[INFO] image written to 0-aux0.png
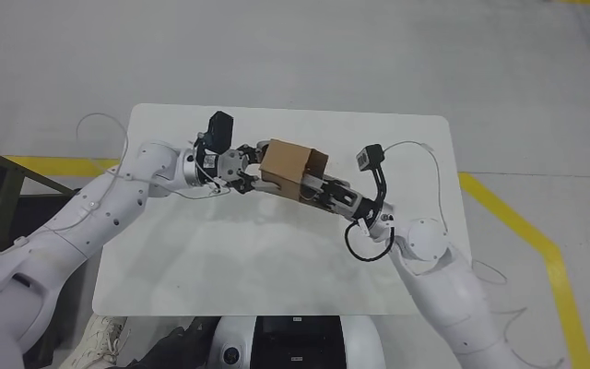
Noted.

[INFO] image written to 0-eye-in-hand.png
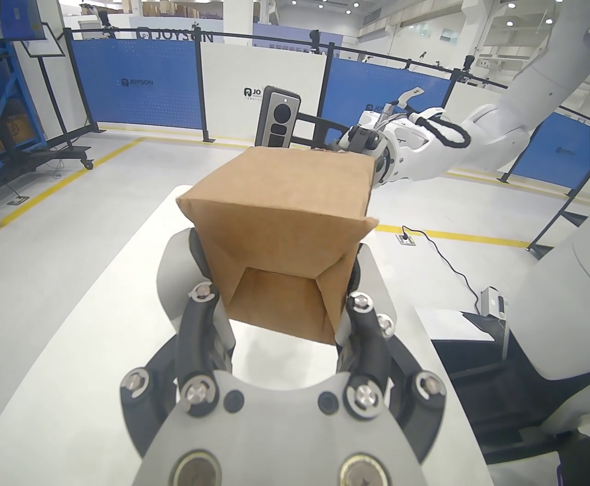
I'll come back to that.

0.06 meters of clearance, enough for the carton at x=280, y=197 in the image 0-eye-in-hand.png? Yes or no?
no

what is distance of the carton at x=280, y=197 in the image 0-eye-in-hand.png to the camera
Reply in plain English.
It's about 0.086 meters away.

